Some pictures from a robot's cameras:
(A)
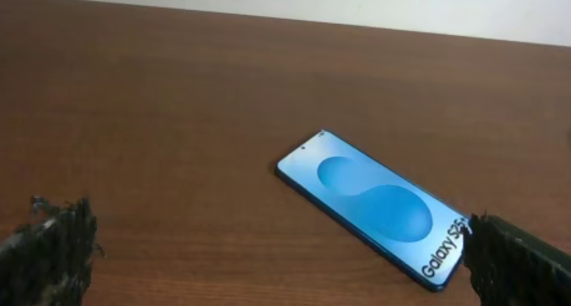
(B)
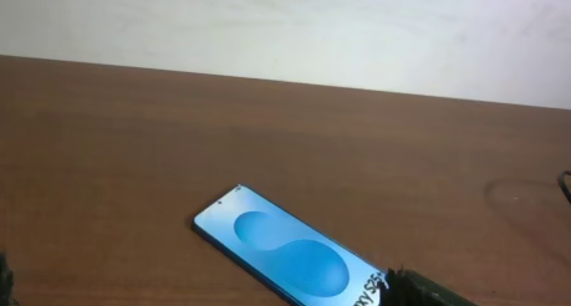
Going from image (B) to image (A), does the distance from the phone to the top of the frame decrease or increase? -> decrease
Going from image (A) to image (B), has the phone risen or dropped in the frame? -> dropped
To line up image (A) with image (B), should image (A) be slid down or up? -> down
